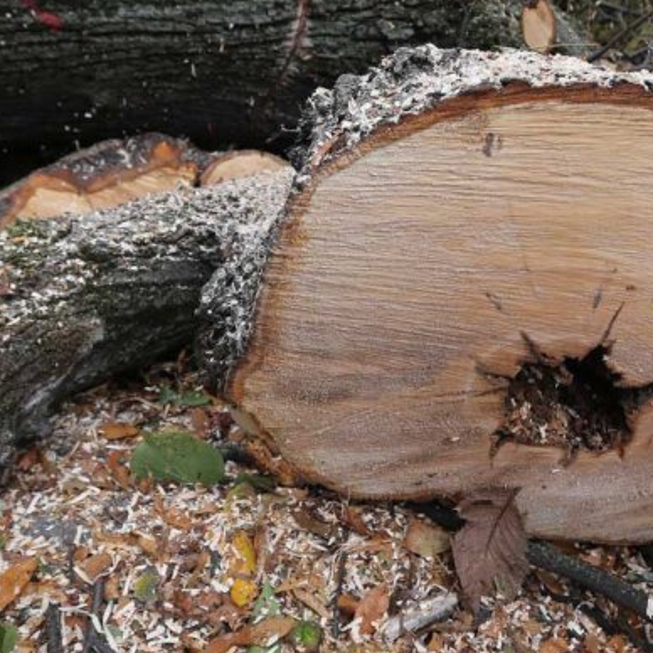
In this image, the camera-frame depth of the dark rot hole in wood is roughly 96.8 cm.
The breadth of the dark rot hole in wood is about 12.5 cm.
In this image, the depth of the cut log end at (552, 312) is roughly 83.9 cm.
